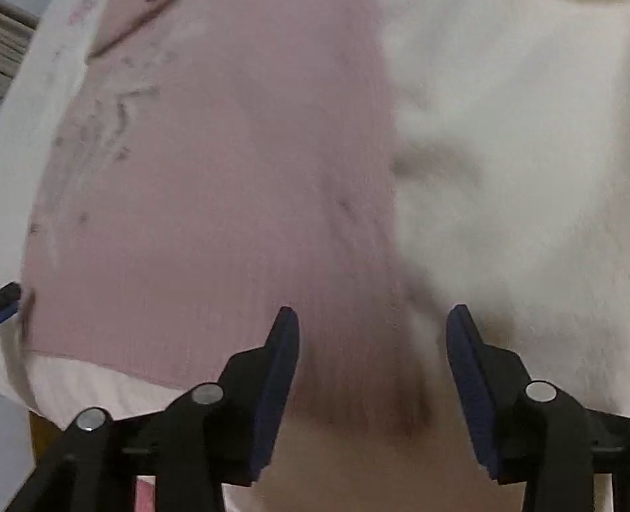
What's the range from the camera to point (381,114)? In cm, please.
=> about 14.9 cm
For this image, determine the depth of point (186,50). In cm, please.
=> about 26.4 cm
Tell me: point (147,193) or point (457,239), which is nearer the camera?
=> point (457,239)
Roughly how much farther back than point (497,369) is point (362,24)? In cm, please.
=> about 7.9 cm
How far apart, point to point, are point (351,309) and point (362,24)? In cm, please.
=> about 12.5 cm
How far off is point (351,309) from whoever took this picture? In cm, please.
=> about 14.0 cm
How far is point (381,114) to point (186,50)? In cm, please.
=> about 19.4 cm
Any idea how far point (497,369) is from point (147,193)? In cm, please.
=> about 22.3 cm
